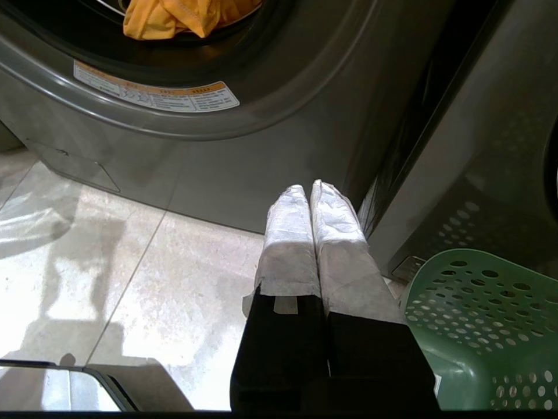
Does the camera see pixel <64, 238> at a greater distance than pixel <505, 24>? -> yes
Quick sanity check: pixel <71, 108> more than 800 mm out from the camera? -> no
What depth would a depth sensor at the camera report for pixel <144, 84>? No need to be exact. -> 504 mm
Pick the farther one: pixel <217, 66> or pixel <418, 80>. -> pixel <217, 66>
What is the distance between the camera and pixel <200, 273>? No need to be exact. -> 742 mm
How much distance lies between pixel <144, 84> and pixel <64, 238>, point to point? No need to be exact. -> 436 mm
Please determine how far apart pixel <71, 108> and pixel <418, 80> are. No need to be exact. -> 466 mm
